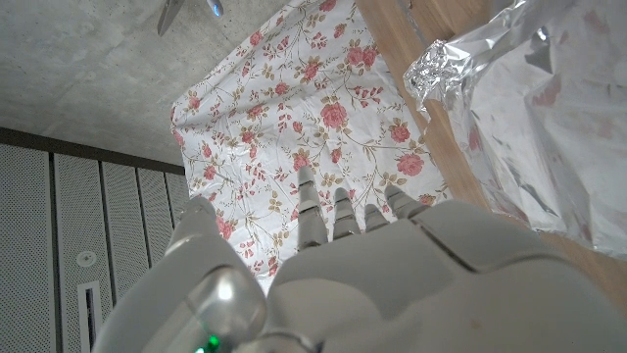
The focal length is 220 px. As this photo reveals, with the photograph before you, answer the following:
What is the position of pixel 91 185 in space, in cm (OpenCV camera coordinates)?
(-119.1, 1.8, 119.8)

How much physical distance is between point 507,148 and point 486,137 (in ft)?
0.092

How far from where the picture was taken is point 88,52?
0.845m

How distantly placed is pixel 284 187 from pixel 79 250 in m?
1.107

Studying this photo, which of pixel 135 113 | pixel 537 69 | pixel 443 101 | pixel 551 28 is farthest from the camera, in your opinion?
pixel 135 113

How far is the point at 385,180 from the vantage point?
61.9cm

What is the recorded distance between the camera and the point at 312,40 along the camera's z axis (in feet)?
2.555

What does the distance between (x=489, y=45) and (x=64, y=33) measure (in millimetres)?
1223

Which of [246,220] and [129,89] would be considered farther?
[129,89]

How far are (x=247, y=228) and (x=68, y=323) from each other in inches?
36.31

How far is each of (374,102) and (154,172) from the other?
158.6 cm

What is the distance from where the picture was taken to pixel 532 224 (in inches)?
10.15

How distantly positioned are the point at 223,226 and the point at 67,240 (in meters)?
0.863

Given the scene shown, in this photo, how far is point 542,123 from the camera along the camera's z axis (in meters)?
0.198

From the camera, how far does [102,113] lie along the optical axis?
1.098 metres

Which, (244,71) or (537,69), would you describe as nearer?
(537,69)

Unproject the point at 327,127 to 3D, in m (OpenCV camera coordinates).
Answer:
(0.062, -0.163, 0.713)

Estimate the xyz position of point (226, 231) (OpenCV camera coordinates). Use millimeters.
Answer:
(-299, 166, 795)

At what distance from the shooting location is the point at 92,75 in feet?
3.025

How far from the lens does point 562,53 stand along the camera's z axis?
0.160 m

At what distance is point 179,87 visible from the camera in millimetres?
1124

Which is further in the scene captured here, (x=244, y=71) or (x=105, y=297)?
(x=105, y=297)

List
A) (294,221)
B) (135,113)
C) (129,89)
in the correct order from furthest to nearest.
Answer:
(135,113) > (129,89) > (294,221)
